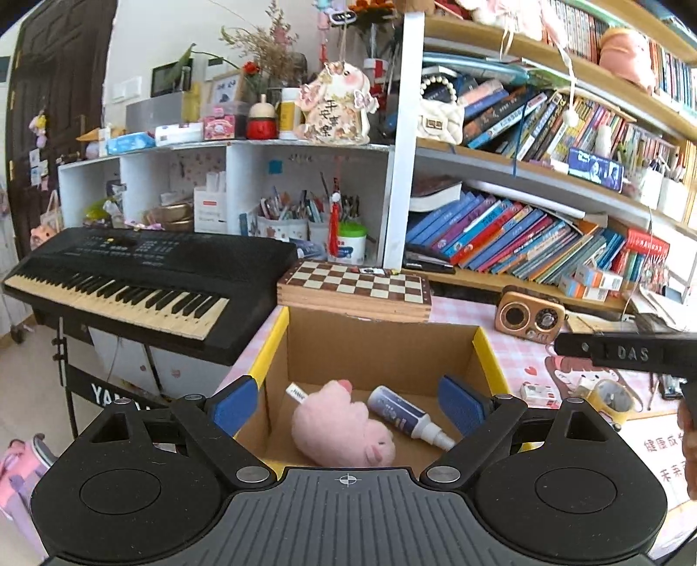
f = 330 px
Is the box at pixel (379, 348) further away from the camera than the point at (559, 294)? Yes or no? no
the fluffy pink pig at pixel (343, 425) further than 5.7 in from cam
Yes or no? yes
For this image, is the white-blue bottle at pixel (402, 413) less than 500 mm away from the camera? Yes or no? yes
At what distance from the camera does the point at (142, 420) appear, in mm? 75 mm
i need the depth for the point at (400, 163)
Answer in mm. 597 mm
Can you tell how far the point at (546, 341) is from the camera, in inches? 21.5 in
